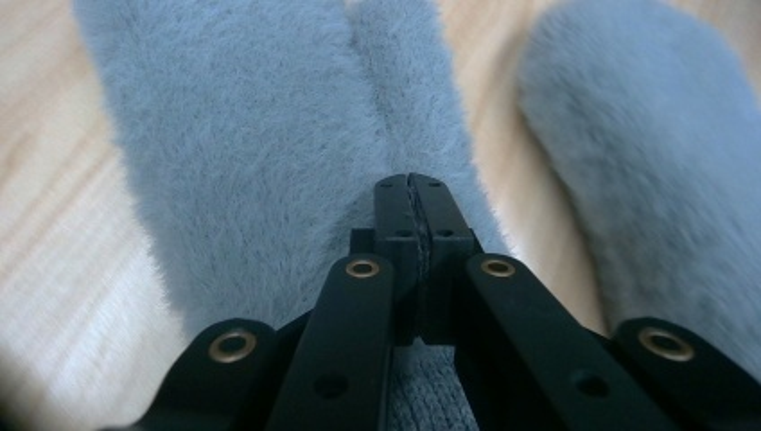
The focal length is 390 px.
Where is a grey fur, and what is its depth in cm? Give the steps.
Position in the image: (284, 101)
Edge pixels: (129, 179), (452, 80)
Size in the image = √((452 - 129)² + (179 - 80)²) = 338 px
Physical size ≈ 10.4 cm
Depth = focal length · physical size / size in the image = 390 · 10.4 / 338 = 12.0 cm
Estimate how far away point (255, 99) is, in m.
0.116
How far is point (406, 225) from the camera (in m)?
0.087
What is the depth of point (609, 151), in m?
0.114
